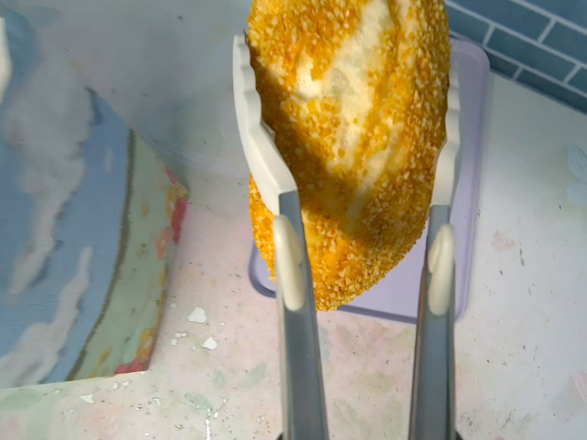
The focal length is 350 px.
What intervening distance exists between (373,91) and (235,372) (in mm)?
376

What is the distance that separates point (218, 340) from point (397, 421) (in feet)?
0.75

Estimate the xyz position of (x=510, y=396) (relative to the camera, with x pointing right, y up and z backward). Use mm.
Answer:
(260, -199, -362)

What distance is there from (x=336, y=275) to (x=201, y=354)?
13.26 inches

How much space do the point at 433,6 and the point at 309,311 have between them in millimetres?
115

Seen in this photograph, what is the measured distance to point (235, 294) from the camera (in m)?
0.44

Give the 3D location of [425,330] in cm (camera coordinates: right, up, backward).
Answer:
(3.2, -2.5, -7.9)

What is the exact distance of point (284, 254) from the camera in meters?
0.10

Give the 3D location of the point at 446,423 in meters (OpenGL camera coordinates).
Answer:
(0.033, -0.041, -0.067)

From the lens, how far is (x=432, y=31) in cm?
12.6

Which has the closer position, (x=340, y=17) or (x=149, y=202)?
(x=340, y=17)

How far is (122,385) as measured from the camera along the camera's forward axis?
433mm

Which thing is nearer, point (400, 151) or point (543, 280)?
point (400, 151)

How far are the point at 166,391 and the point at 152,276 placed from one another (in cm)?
12.7

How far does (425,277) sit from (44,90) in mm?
262

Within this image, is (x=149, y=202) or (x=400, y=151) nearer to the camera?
(x=400, y=151)

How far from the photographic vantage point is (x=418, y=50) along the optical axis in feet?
0.40

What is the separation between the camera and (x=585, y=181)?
1.371 ft

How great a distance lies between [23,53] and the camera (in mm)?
238

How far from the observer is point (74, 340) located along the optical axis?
31.4 cm

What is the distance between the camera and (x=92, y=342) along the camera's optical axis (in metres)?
0.34
